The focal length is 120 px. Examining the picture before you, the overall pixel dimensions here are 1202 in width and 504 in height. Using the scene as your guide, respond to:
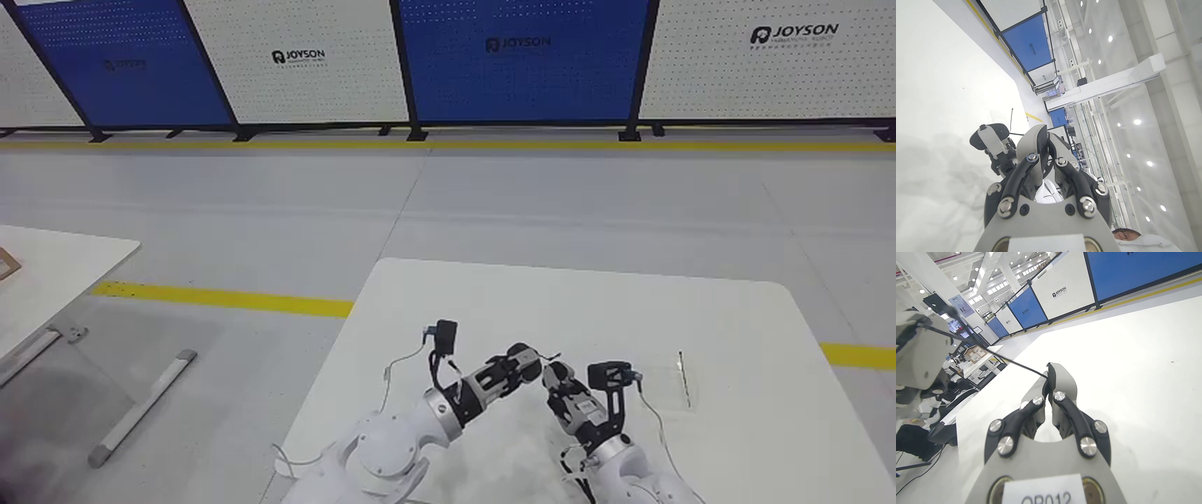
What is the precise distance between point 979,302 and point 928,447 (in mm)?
5567

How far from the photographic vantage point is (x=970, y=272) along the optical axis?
4.451 meters

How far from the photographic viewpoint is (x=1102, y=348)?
0.936ft

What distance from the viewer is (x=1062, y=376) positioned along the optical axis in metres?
0.103

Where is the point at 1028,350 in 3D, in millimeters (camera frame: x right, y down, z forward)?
(-119, -114, 567)

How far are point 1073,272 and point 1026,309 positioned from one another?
64.59 inches

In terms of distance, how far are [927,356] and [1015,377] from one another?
345 mm

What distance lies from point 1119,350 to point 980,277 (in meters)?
6.740

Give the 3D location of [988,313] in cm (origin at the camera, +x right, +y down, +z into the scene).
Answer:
(-285.8, -268.2, 485.5)

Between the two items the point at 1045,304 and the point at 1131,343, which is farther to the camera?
the point at 1045,304

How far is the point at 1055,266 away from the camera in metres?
1.997

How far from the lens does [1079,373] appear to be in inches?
10.25

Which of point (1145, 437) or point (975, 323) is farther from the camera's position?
point (975, 323)

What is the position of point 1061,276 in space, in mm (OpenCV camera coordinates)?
(182, -1831, 2064)

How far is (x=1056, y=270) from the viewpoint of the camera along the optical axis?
2033mm

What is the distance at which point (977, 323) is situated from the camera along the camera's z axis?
3786 millimetres

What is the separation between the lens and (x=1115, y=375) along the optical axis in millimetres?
210

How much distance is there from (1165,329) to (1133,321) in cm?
9.2

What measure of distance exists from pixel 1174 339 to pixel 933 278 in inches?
199.01

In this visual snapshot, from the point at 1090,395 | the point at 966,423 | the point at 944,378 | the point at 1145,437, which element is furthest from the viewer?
the point at 966,423

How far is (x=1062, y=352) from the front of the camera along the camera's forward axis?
375 mm

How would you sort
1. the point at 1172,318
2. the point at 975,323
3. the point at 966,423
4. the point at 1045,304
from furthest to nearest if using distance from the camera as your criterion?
the point at 975,323 → the point at 1045,304 → the point at 966,423 → the point at 1172,318

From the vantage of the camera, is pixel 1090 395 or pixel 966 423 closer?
pixel 1090 395
